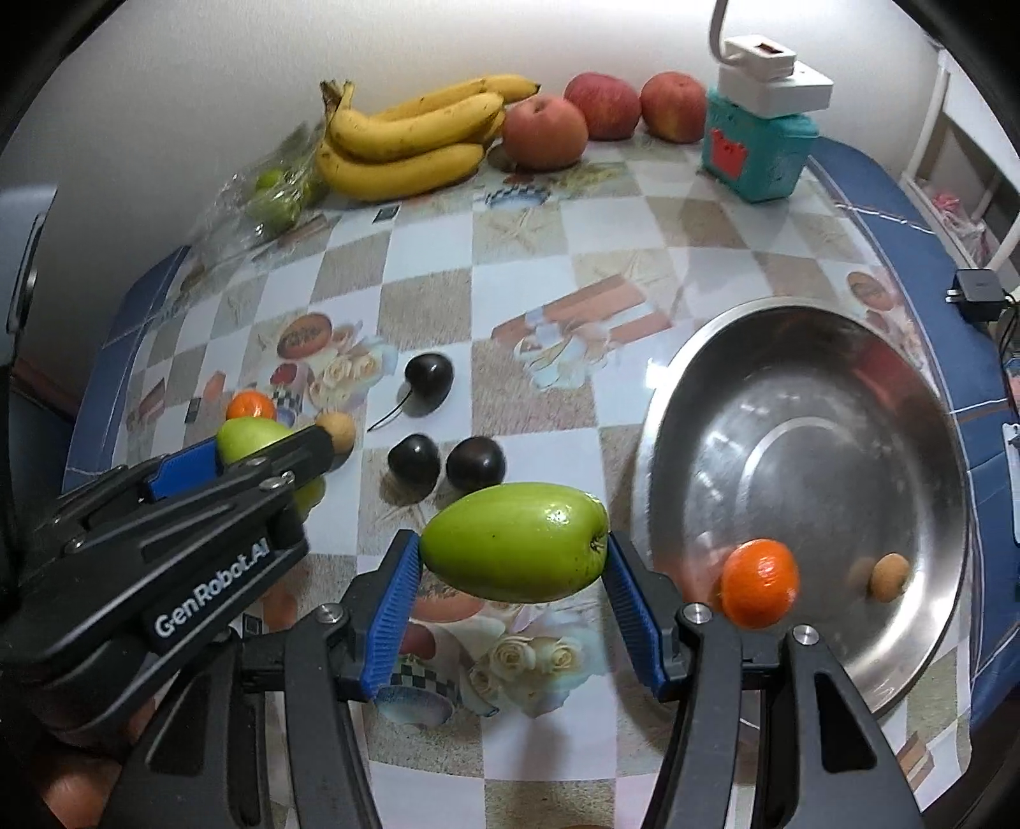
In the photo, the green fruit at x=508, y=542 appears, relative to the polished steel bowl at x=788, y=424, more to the left.
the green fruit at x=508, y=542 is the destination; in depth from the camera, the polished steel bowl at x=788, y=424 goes closer
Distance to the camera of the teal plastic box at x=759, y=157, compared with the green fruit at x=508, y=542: farther.
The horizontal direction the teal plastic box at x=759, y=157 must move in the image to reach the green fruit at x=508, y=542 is left.
